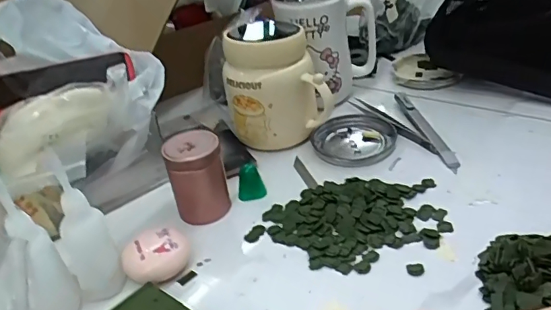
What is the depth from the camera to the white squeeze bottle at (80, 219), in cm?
34.0
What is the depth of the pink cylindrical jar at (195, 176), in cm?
40.5
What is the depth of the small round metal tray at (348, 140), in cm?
48.4
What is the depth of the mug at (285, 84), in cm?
48.6
